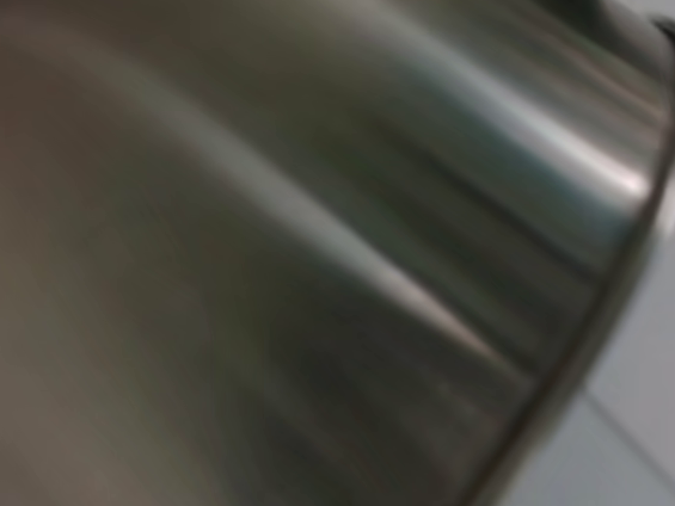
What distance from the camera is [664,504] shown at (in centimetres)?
75.0

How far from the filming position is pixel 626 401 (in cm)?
82.1

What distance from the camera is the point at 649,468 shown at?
78.1 cm

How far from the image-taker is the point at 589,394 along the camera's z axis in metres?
0.84

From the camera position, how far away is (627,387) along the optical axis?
81.2 cm

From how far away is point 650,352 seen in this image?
2.561ft

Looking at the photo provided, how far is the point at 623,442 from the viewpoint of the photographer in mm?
801

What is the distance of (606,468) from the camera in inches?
30.35

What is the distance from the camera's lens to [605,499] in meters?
0.74
